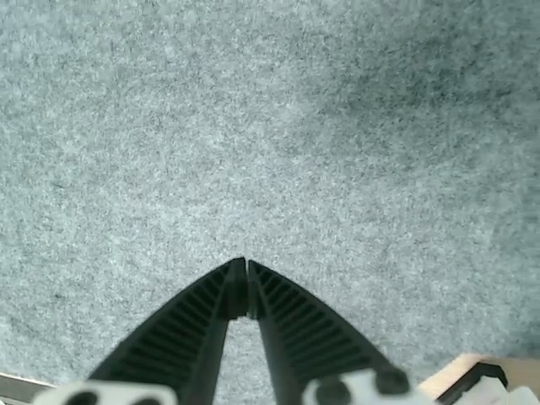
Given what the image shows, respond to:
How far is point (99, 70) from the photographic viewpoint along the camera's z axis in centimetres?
22.6

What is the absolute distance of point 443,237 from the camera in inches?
8.63

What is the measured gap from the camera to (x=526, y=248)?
0.701ft

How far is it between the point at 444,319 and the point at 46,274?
0.26m

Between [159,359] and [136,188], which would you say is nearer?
[159,359]

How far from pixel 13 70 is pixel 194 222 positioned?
0.473 ft

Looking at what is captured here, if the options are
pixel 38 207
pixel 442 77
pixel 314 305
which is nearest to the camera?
pixel 314 305

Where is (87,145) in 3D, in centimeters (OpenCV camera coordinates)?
(-11.3, -3.6, 23.9)

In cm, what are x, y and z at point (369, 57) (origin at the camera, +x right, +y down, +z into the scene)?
(5.4, -7.7, 20.2)

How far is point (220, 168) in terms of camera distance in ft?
0.75

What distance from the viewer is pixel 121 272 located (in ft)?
0.85

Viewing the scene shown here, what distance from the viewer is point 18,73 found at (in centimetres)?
23.4

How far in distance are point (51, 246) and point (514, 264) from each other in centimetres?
29.1

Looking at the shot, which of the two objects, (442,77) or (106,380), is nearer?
(106,380)

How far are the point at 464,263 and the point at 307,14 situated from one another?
16.4 cm

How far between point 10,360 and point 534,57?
39.6 centimetres

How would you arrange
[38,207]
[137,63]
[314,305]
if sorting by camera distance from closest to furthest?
1. [314,305]
2. [137,63]
3. [38,207]

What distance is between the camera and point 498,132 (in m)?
0.20

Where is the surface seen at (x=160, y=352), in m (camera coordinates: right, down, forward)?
(-0.025, 0.034, 0.088)

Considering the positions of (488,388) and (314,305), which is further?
(488,388)

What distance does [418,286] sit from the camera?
228mm

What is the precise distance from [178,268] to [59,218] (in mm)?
87

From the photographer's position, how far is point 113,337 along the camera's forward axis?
0.27 meters
